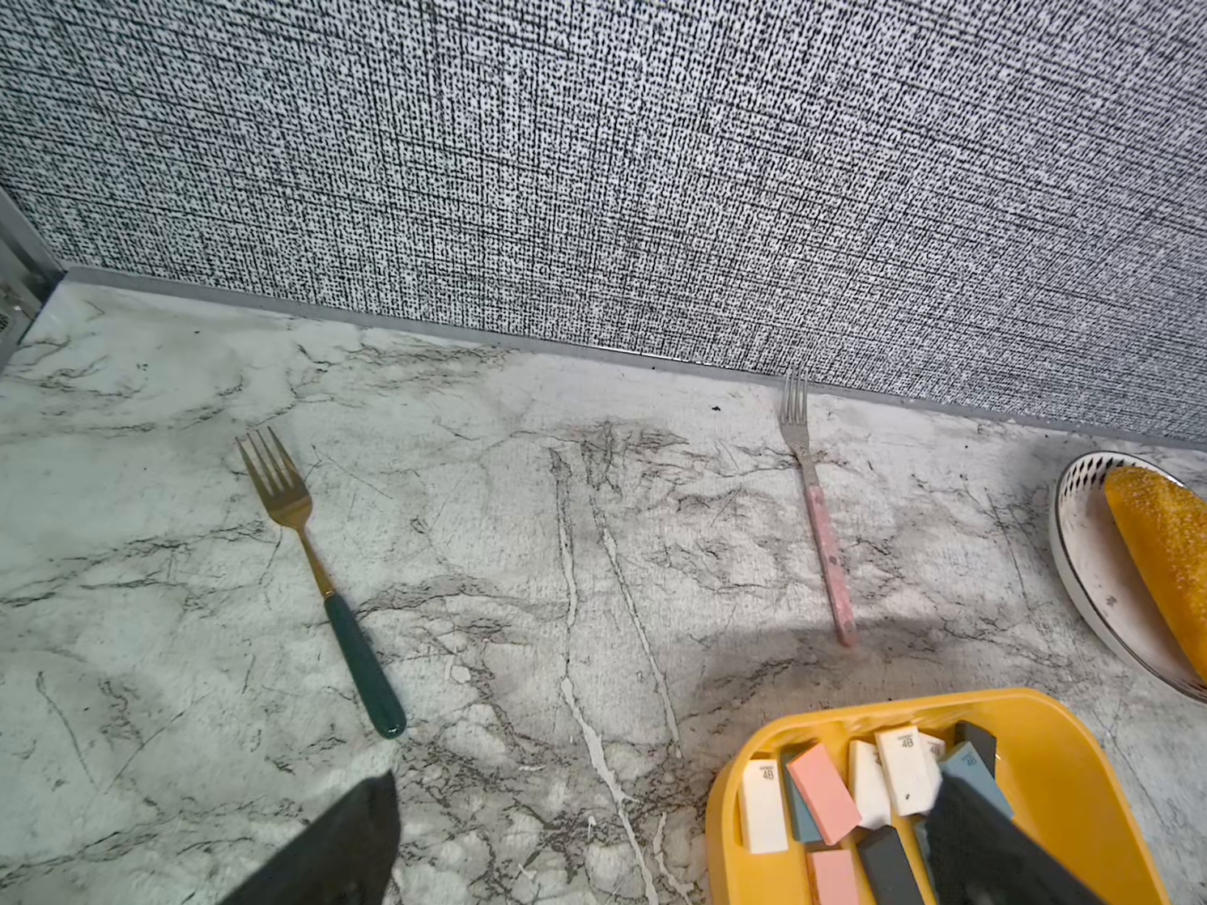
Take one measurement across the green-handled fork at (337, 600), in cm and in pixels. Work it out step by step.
True size ≈ 20.4 cm
Edges: (251, 429), (403, 732)
Size in the image = √((403 − 251)² + (732 − 429)²) = 339 px
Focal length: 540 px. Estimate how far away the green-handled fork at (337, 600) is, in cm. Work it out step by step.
Depth = focal length × true size / size in the image = 540 × 20.4 / 339 = 32.5 cm
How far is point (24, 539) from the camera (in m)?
0.287
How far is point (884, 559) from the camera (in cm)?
41.1
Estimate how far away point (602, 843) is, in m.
0.290
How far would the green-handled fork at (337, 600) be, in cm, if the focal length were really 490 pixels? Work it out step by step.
Depth = focal length × true size / size in the image = 490 × 20.4 / 339 = 29.5 cm
